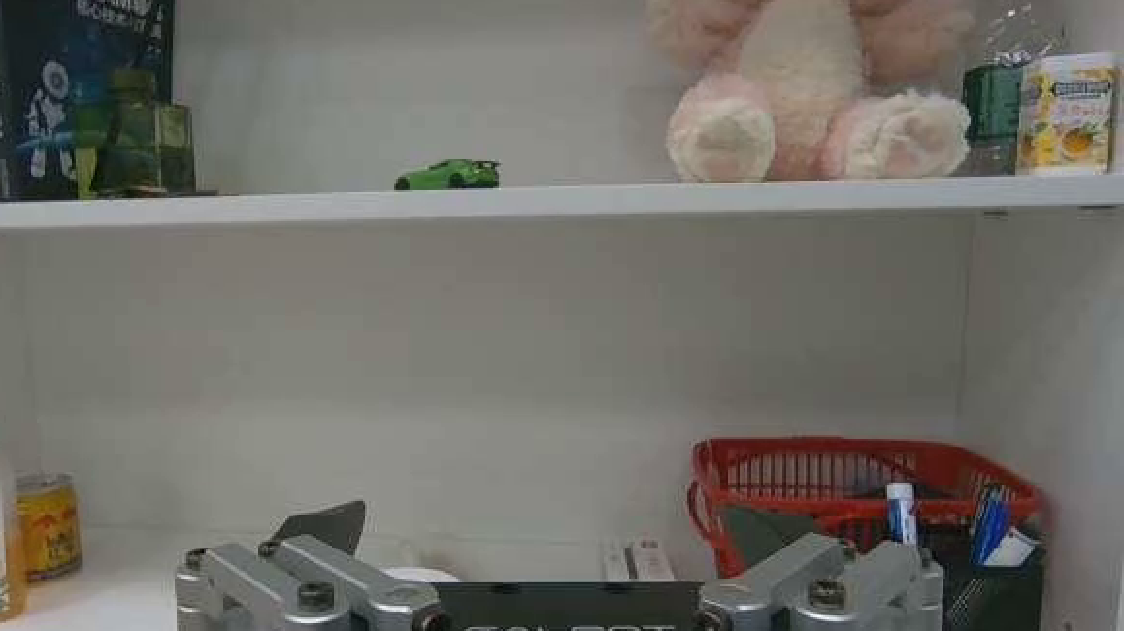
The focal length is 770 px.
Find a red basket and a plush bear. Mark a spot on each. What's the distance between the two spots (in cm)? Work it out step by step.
Red basket: at (816, 476), depth: about 72.7 cm
Plush bear: at (810, 18), depth: about 57.4 cm
Gap in the image plane: about 38.0 cm
Depth gap = 72.7 - 57.4 = 15.3 cm
Distance = sqrt(gap in the image plane^2 + depth gap^2) = sqrt(38.0^2 + 15.3^2) = 41.0 cm
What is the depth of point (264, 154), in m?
0.771
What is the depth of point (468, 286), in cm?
76.1
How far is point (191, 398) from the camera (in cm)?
81.9
